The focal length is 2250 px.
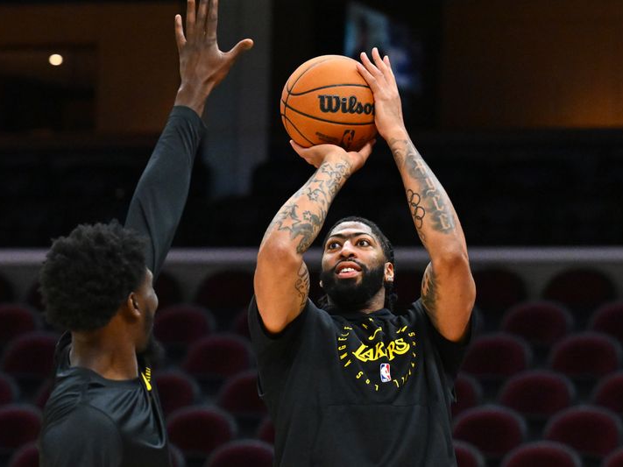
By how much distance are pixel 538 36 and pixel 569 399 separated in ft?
31.1

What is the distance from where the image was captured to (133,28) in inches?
857

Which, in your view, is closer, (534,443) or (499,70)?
(534,443)

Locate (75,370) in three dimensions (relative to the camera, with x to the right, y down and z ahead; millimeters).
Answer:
(-455, 264, 4334)

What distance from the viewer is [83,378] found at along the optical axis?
4.28 m

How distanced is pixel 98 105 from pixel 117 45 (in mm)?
641

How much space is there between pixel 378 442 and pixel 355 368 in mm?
252

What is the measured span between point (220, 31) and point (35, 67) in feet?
18.2

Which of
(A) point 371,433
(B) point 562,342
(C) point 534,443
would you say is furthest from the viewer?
(B) point 562,342

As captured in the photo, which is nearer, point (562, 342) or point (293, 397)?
point (293, 397)

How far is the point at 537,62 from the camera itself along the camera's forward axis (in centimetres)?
2003

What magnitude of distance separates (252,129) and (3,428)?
674 centimetres

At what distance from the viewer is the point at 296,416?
17.1ft

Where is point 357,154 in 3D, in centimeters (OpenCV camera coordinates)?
(12, -21, 584)

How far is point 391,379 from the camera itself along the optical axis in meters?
5.30

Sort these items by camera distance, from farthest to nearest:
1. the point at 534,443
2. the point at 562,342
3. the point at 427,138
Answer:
the point at 427,138 → the point at 562,342 → the point at 534,443

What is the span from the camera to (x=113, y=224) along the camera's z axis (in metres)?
4.47

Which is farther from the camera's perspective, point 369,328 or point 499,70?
point 499,70

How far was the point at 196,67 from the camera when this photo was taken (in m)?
5.51

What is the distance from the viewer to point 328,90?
5871 mm

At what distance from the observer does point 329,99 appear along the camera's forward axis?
5.82 m

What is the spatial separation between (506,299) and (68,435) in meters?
9.44

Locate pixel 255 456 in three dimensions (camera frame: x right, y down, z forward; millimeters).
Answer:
(-259, 1031, 10366)
